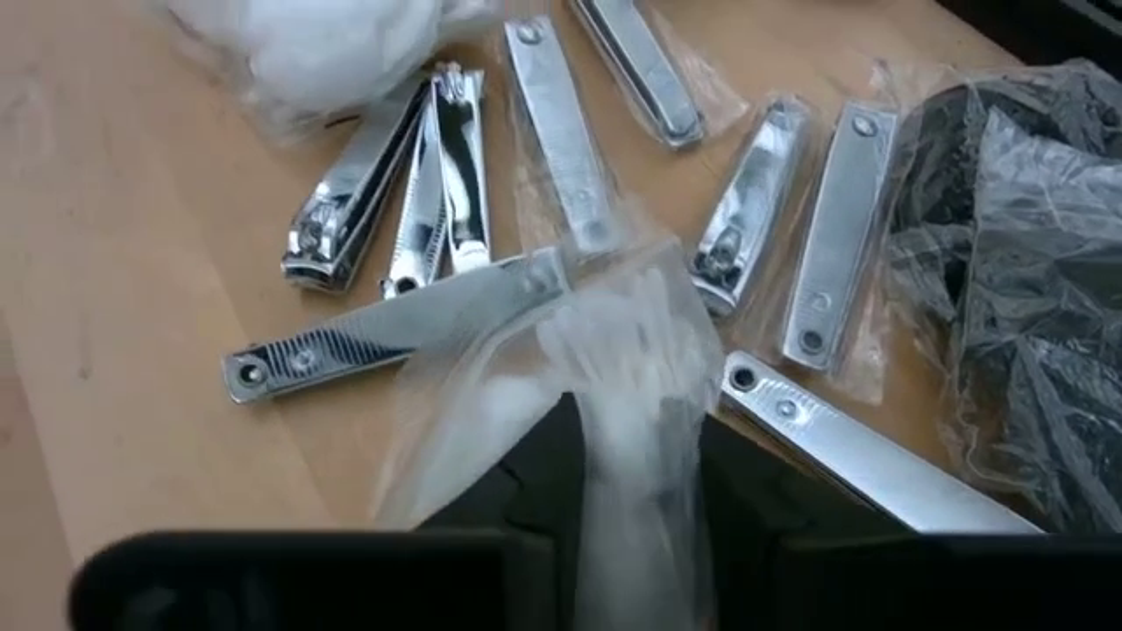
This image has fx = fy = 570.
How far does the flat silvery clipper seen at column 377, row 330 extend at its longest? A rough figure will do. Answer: 3 inches
